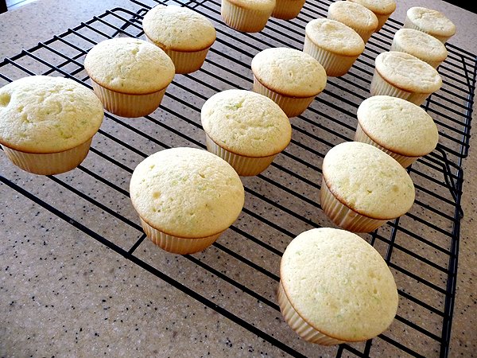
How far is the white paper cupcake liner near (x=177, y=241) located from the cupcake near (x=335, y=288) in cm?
Taking depth into account, the white paper cupcake liner near (x=177, y=241) and the cupcake near (x=335, y=288) are 10.1 centimetres apart.
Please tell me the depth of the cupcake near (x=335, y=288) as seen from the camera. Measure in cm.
As far as I can tell, the cupcake near (x=335, y=288) is 34.9 centimetres from the camera.
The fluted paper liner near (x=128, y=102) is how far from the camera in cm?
Relative to the camera, the fluted paper liner near (x=128, y=102) sits at a depth of 44.6 centimetres.
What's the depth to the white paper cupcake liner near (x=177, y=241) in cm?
The distance from the camera to the white paper cupcake liner near (x=177, y=241) is 37.1 centimetres.
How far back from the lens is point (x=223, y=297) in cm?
Measured from the camera, point (x=223, y=297) is 39.1 centimetres away.
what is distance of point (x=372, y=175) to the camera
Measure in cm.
The range from the camera to point (x=372, y=175) is 41.8 centimetres.
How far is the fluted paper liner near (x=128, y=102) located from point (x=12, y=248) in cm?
A string stretched from the fluted paper liner near (x=128, y=102) to point (x=12, y=248) would measure 13.7 centimetres.
